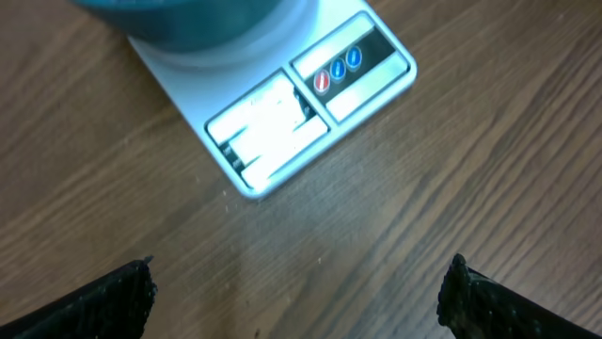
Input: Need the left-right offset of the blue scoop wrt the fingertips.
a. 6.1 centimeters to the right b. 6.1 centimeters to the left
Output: b
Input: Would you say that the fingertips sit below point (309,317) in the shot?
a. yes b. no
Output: b
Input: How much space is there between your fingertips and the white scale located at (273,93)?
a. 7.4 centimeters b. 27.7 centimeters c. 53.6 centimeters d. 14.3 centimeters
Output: d
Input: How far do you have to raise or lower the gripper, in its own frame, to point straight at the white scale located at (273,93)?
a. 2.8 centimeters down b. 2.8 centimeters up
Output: b
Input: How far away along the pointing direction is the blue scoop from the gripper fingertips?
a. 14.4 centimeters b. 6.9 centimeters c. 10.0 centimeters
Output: c
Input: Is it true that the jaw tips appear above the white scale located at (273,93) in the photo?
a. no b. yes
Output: a
